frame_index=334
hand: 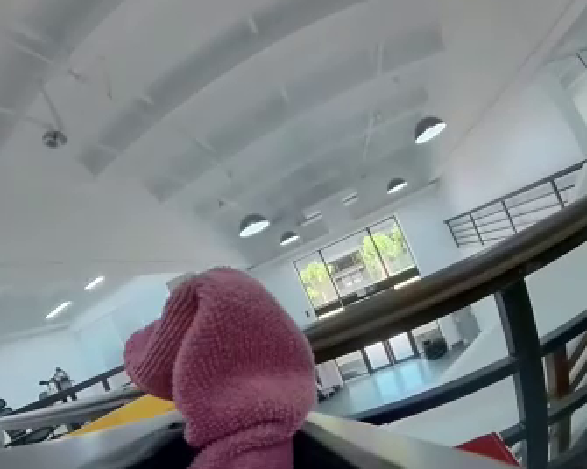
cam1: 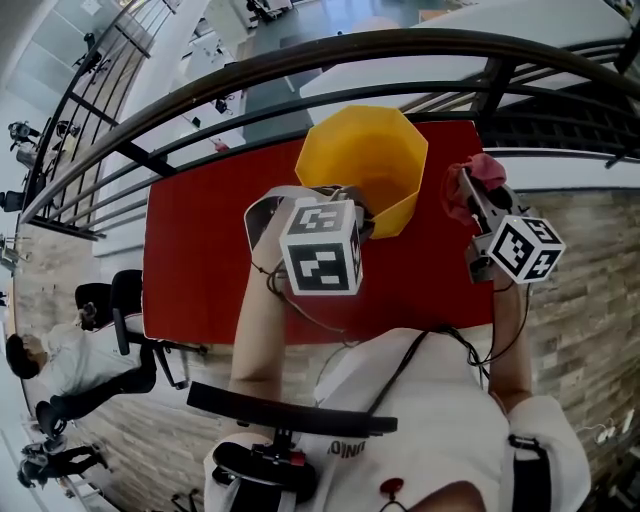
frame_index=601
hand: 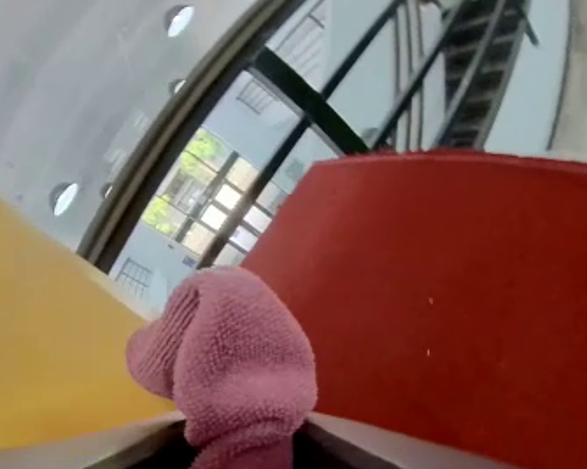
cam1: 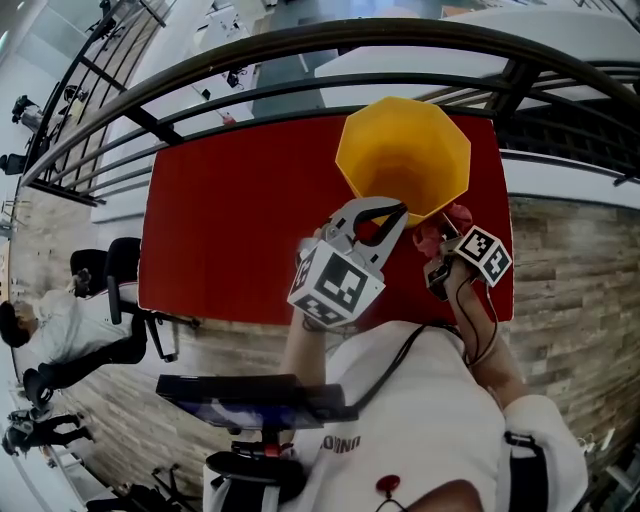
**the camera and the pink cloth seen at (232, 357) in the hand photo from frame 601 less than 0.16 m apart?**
yep

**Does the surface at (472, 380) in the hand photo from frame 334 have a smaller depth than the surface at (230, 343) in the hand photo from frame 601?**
nope

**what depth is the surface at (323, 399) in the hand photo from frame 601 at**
0.169 m

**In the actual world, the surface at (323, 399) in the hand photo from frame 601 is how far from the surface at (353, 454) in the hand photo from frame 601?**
0.126 m

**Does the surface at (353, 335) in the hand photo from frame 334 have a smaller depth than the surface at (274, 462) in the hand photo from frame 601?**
nope

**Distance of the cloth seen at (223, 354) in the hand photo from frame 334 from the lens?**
0.059 m

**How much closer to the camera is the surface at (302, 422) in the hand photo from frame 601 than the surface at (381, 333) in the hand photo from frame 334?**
0.403 m

